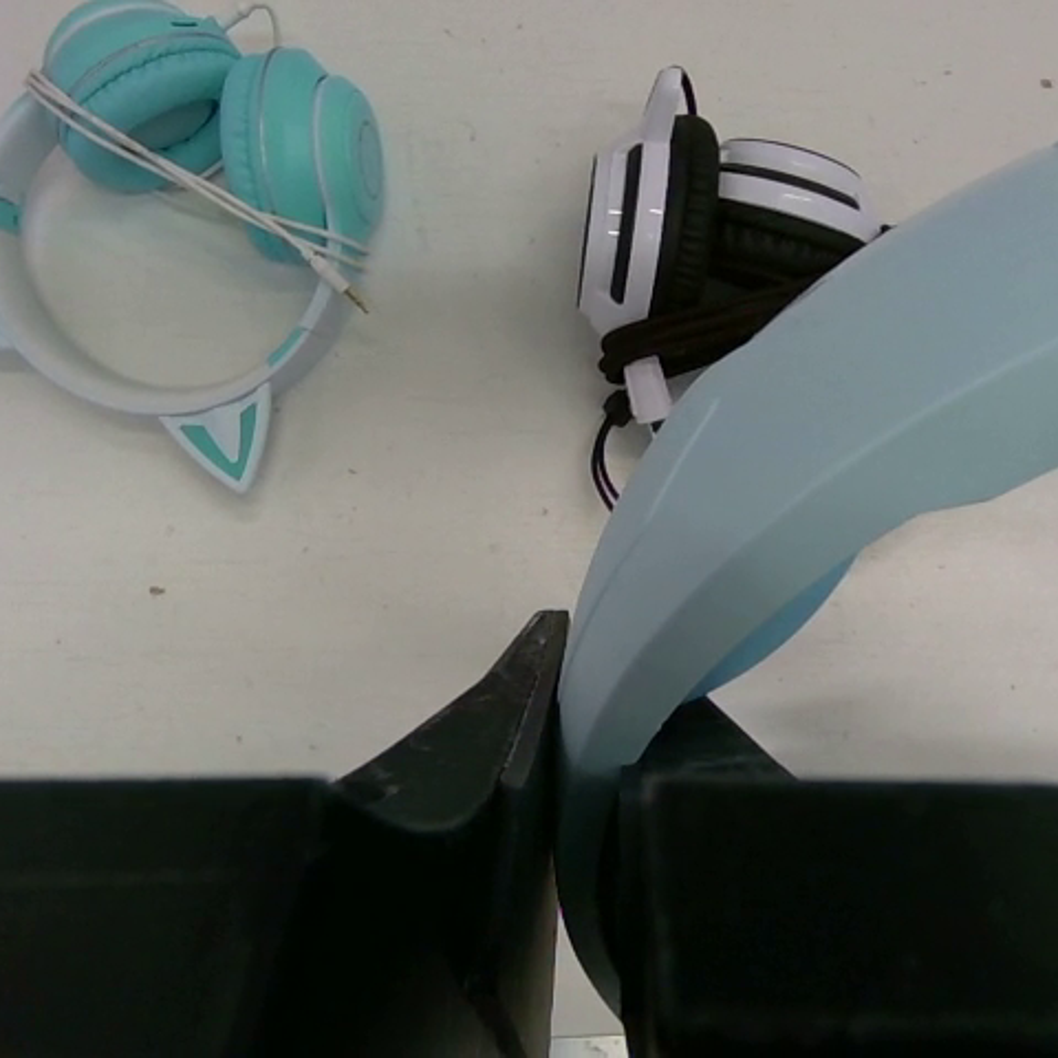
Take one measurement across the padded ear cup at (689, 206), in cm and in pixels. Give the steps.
Physical size ≈ 7.8 cm
Edges: (677, 310), (700, 120)
Size in pixels = √((700 - 677)² + (310 - 120)²) = 191 px
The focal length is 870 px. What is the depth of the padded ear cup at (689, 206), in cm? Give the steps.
Distance from the camera = focal length × physical size / size in pixels = 870 × 7.8 / 191 = 35.5 cm
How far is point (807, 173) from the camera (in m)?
0.354
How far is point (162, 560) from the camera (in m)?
0.406
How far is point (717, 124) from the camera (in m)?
0.451
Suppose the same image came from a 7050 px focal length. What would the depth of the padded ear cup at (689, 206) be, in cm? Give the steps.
Distance from the camera = focal length × physical size / size in pixels = 7050 × 7.8 / 191 = 287.9 cm
